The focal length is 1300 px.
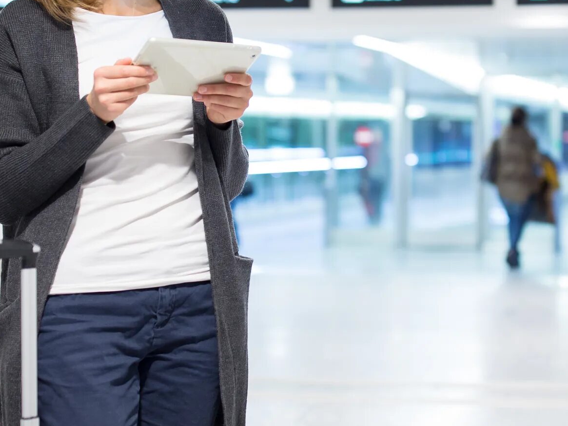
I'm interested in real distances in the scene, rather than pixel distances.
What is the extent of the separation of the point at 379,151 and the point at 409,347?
9687 mm

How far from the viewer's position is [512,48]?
51.7ft

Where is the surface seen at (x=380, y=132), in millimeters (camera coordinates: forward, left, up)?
(17446, -1297, 1076)

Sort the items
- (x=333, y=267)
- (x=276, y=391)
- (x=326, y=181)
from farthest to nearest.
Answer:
(x=326, y=181), (x=333, y=267), (x=276, y=391)

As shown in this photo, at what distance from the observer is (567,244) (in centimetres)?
1741

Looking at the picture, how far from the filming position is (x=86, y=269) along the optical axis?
2.08 metres

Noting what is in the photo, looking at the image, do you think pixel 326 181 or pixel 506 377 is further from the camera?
pixel 326 181

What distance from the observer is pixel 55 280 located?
2078 mm

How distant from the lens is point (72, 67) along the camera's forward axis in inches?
85.0

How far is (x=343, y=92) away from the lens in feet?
56.9

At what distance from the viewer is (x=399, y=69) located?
16.4 meters

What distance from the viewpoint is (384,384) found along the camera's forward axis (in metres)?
6.65

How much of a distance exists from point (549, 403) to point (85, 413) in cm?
439

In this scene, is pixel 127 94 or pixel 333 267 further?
pixel 333 267

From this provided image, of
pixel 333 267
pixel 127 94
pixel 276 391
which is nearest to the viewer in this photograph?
pixel 127 94

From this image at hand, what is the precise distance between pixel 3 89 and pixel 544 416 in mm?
4158

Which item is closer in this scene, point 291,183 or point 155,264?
point 155,264

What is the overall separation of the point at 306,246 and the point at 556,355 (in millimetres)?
9947

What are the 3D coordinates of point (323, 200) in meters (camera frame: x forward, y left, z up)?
(18.53, -0.56, 0.18)

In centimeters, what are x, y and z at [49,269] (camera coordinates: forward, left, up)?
(207, 37, -9)

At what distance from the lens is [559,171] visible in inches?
753

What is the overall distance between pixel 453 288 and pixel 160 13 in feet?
31.1

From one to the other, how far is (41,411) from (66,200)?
1.10 feet
